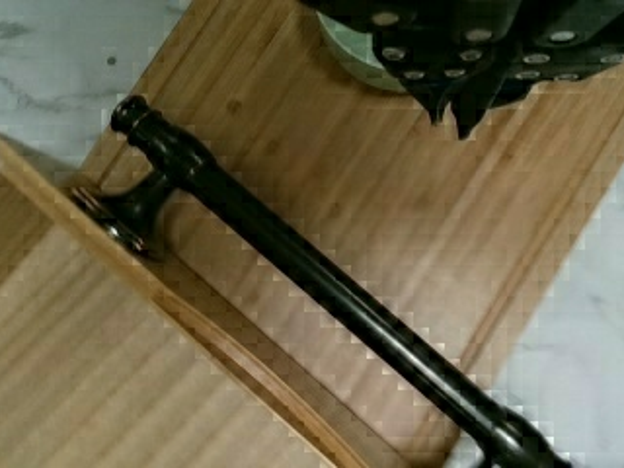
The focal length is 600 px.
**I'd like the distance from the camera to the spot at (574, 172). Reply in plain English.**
38.5 cm.

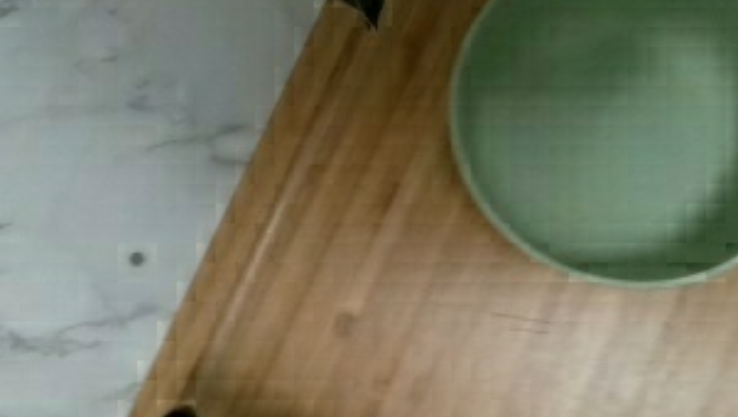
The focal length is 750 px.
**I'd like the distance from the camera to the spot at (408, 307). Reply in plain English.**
29.4 cm.

